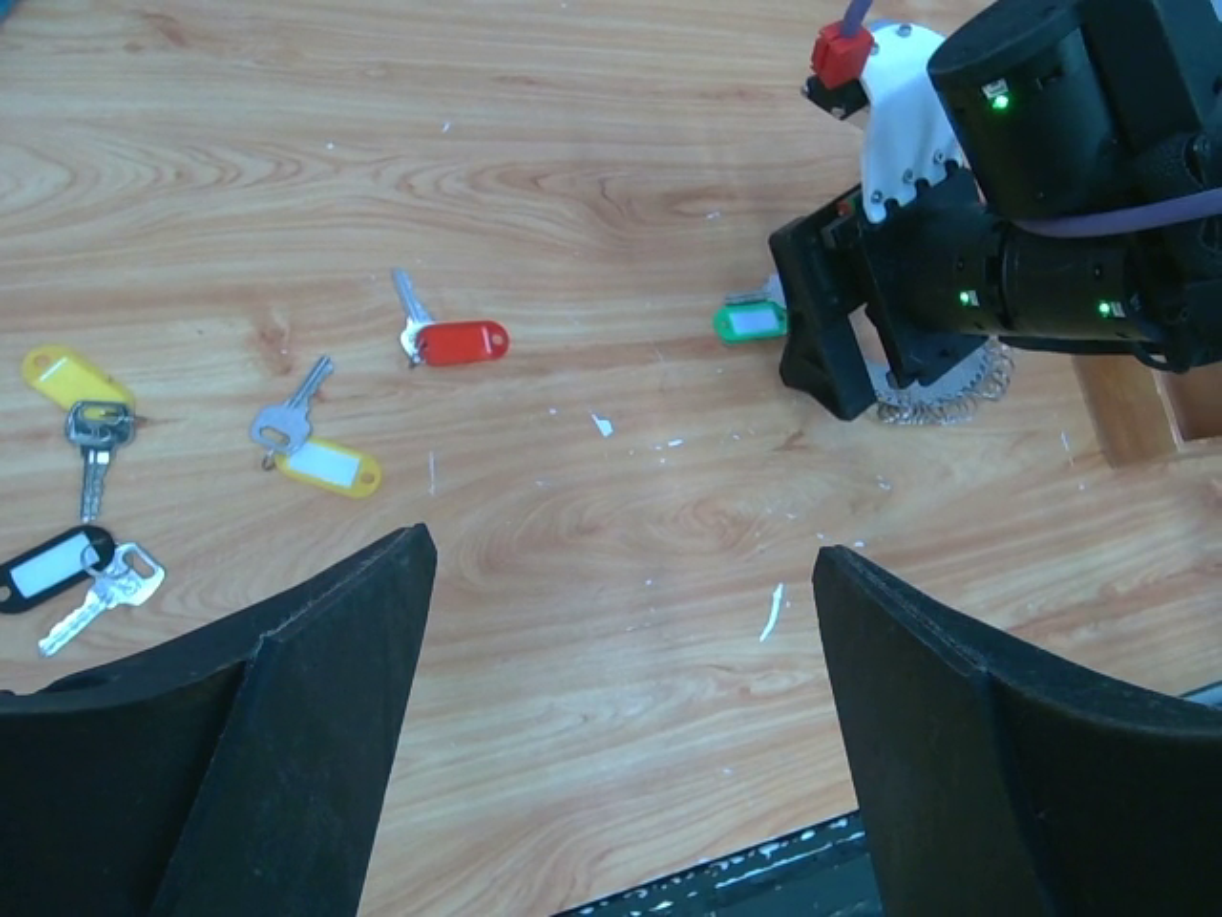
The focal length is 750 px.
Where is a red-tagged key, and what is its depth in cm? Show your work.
Pixel: (447, 342)
Opposite edges: (419, 346), (508, 339)
Size in the image = sqrt((508 - 419)**2 + (346 - 339)**2) = 89 px
Real size ~ 4.7 cm
Depth = focal length * real size / size in the image = 750 * 4.7 / 89 = 39.6 cm
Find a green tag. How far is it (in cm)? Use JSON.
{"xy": [760, 319], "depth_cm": 43.8}
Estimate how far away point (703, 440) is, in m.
0.42
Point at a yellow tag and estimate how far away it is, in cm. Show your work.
Pixel: (58, 371)
Opposite edges: (61, 407), (91, 363)
Size in the image = sqrt((91 - 61)**2 + (407 - 363)**2) = 53 px
Real size ~ 2.3 cm
Depth = focal length * real size / size in the image = 750 * 2.3 / 53 = 32.5 cm
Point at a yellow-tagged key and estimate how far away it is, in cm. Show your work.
Pixel: (325, 463)
Opposite edges: (292, 454), (378, 481)
Size in the image = sqrt((378 - 292)**2 + (481 - 454)**2) = 90 px
Real size ~ 4.1 cm
Depth = focal length * real size / size in the image = 750 * 4.1 / 90 = 34.2 cm
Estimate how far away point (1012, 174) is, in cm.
24.2
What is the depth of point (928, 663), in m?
0.09
